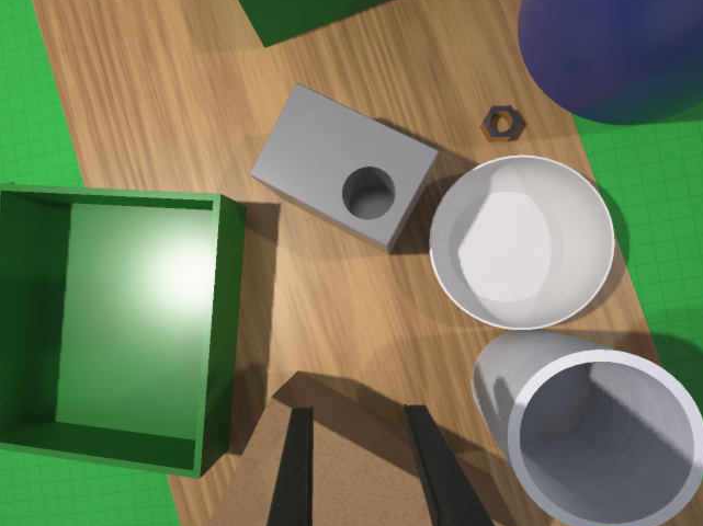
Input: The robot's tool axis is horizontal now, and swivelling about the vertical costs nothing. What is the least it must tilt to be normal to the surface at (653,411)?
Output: 1°
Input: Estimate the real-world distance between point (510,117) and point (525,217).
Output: 5.1 cm
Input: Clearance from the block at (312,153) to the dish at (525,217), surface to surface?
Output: 1.1 cm
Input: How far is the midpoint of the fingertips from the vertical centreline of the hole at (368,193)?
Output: 7.5 cm
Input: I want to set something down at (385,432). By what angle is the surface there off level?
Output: 90°
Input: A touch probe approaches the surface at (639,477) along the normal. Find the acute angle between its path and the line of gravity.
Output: 89°
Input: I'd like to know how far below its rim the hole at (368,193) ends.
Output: 3.8 cm
